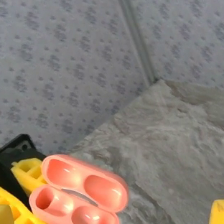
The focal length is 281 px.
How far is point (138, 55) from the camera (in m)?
0.978
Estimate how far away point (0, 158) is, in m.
0.226
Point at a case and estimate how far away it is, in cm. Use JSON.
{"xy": [78, 213], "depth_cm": 17.0}
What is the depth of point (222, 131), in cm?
64.0
